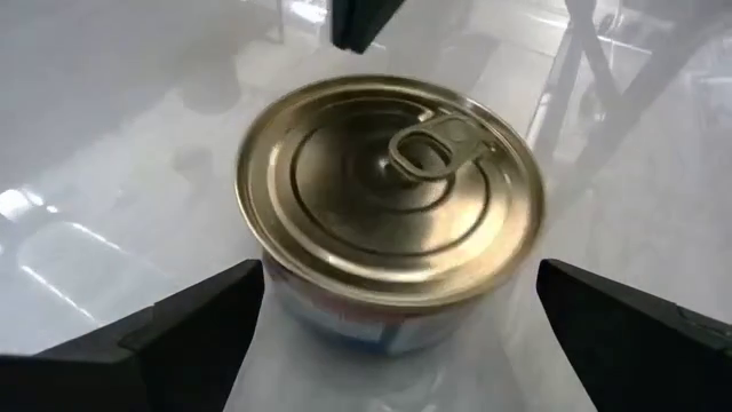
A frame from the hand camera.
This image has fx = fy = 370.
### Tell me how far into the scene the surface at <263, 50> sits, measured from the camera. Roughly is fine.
It's 0.21 metres away.

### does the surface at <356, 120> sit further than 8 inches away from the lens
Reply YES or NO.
NO

